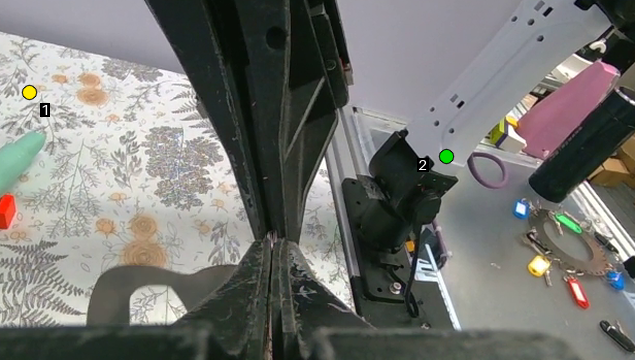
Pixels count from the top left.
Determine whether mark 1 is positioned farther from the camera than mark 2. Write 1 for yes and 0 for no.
1
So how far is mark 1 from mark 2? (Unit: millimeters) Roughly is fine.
528mm
